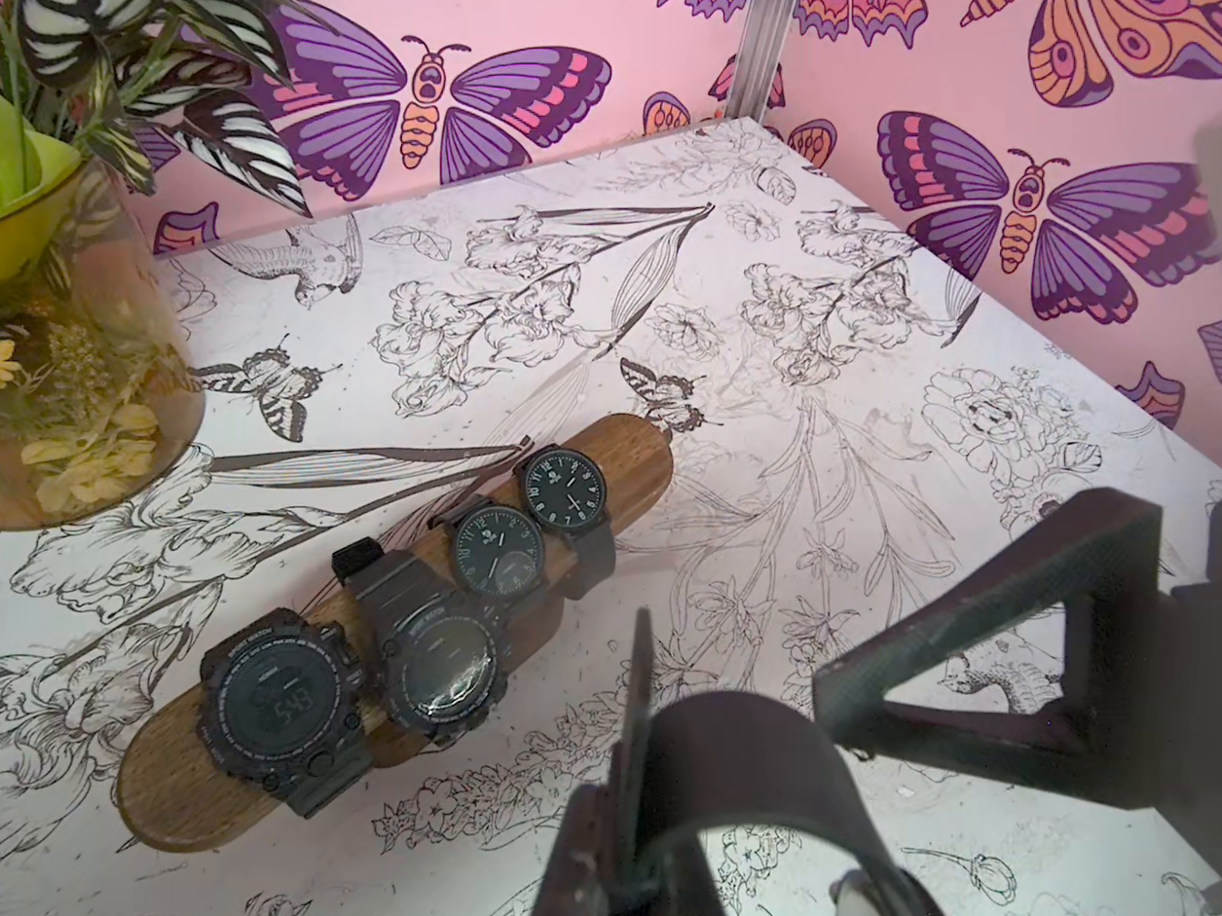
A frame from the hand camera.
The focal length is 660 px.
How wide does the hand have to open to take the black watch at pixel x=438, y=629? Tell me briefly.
1.9 in, roughly.

